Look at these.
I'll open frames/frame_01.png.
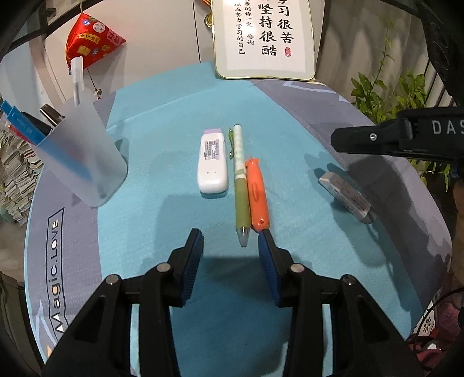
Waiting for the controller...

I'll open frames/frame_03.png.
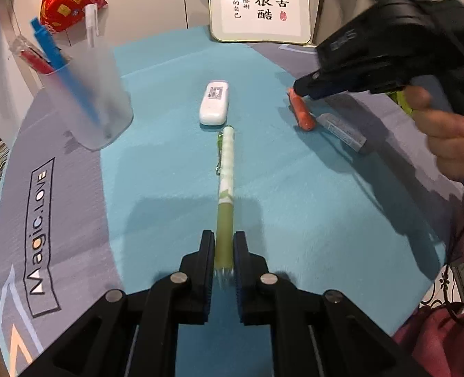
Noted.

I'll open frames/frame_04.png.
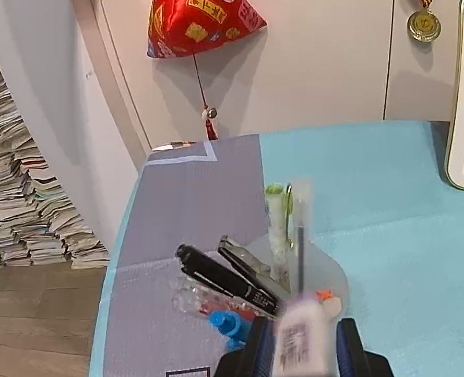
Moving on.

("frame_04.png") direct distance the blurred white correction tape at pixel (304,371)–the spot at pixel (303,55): 55.9 cm
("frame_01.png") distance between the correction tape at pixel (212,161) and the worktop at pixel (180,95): 17.7 cm
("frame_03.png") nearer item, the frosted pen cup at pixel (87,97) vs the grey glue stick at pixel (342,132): The frosted pen cup
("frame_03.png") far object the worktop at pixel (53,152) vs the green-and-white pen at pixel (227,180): The worktop
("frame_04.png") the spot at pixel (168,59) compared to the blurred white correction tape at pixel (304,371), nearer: The blurred white correction tape at pixel (304,371)
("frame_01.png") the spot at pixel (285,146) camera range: 17.6 cm
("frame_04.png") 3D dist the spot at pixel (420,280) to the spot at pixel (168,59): 55.8 cm
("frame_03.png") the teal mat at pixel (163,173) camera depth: 16.1 cm
